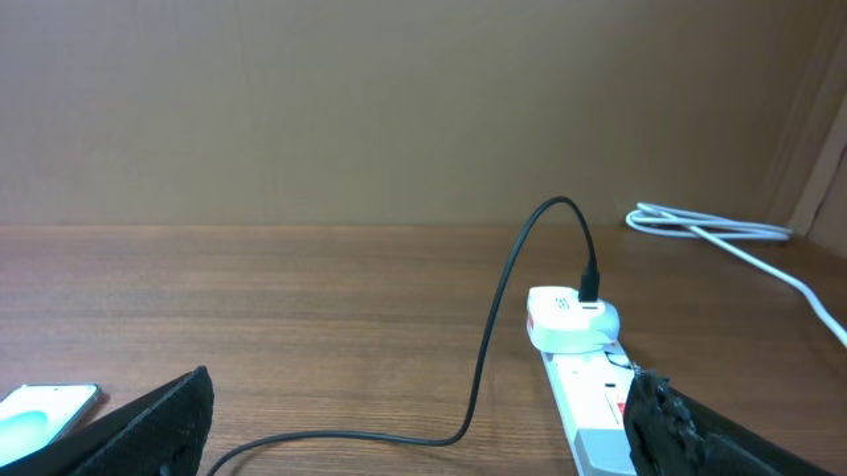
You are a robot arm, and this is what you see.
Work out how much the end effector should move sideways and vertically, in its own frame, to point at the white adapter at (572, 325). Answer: 4.6 inches right, 5.1 inches down
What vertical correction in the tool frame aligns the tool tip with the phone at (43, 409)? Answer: 6.8 inches down
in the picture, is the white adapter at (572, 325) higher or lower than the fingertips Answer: higher
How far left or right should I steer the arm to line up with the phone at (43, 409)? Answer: 10.9 inches left
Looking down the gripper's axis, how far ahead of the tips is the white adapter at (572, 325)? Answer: 7.9 inches
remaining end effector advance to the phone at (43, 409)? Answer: 6.2 inches
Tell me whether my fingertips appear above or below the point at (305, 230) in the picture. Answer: below
